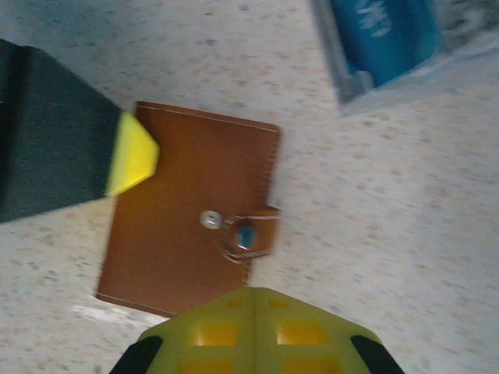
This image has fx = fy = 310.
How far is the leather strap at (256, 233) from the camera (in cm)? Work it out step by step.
True span ~ 3.0 cm
Edges: (221, 242), (277, 229)
Span in pixels = sqrt((277 - 221)**2 + (242 - 229)**2) = 57 px
Distance from the camera = focal length * true span / span in pixels = 310 * 3.0 / 57 = 16.3 cm
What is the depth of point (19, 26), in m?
0.17
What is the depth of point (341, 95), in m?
0.16
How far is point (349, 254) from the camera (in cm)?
16.5
